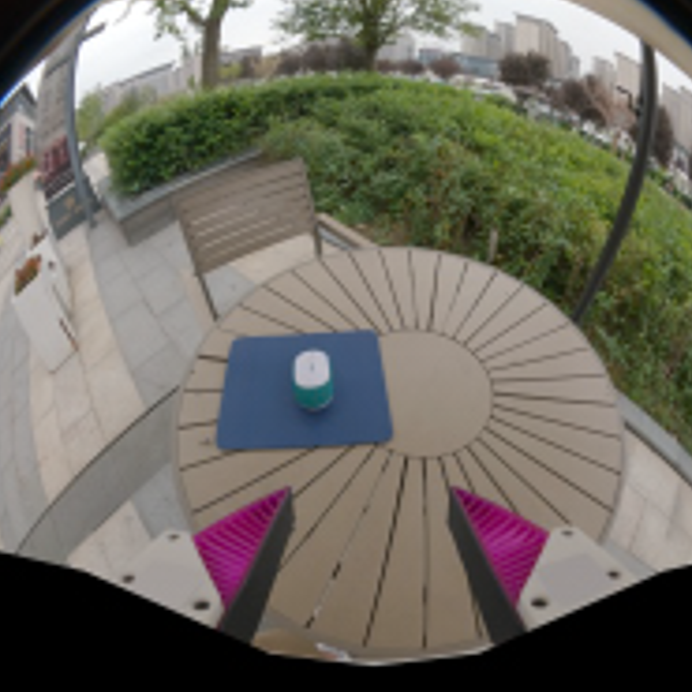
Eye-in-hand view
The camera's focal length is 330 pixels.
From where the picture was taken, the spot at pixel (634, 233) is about 109.5 centimetres away.
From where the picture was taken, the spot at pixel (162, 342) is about 155.7 centimetres away.
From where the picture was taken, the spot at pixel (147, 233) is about 238.9 centimetres away.
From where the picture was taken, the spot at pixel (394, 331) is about 57.6 centimetres away.
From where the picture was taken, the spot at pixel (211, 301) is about 103.8 centimetres away.
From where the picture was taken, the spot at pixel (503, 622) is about 5.7 centimetres away.
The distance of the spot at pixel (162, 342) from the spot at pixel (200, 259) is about 80.8 centimetres.
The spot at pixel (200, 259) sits 97.7 centimetres from the camera.
